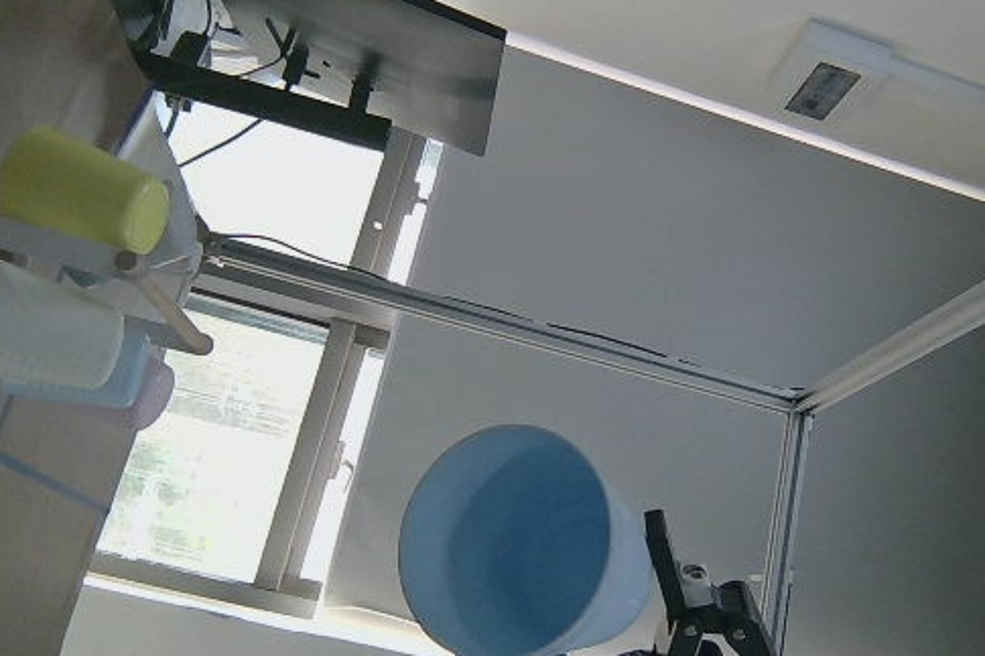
how wide would u say the yellow cup is
Options: 9.6cm | 6.0cm
6.0cm
Estimate how far from the lens the yellow cup is.
Options: 21.2cm | 61.5cm | 12.4cm | 36.1cm
61.5cm
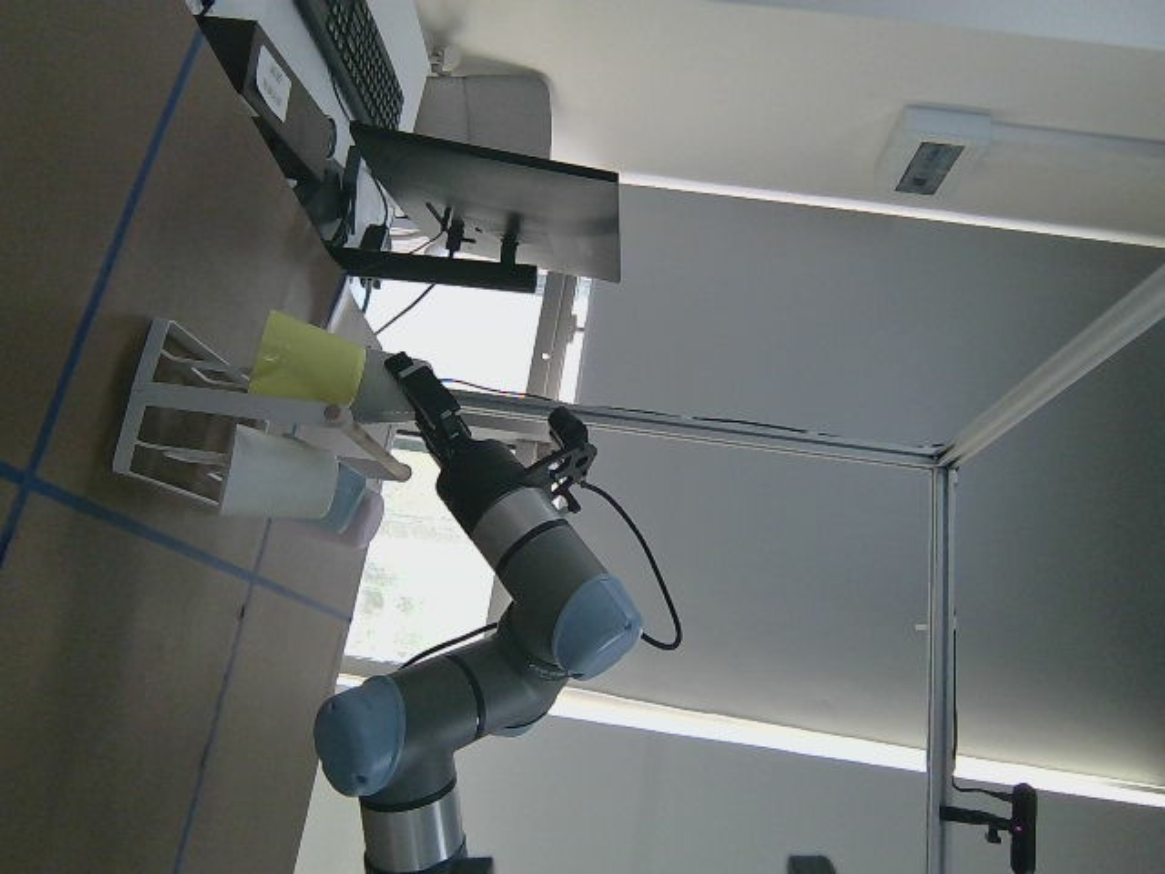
Estimate how far from the lens the yellow cup located at (304,363) is.
Options: 39.9cm | 70.6cm
70.6cm
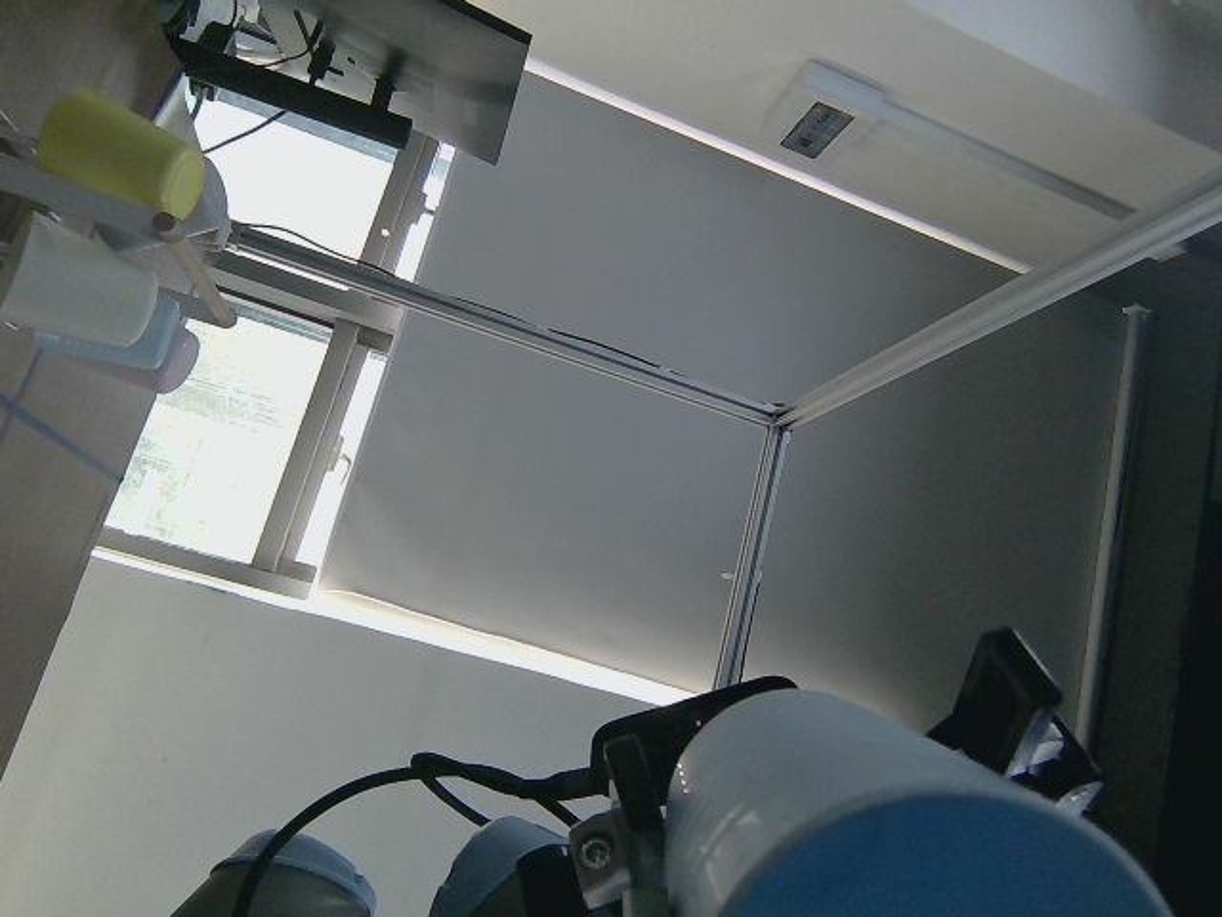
Estimate how far from the lens the yellow cup is.
Options: 94.6cm | 59.3cm
59.3cm
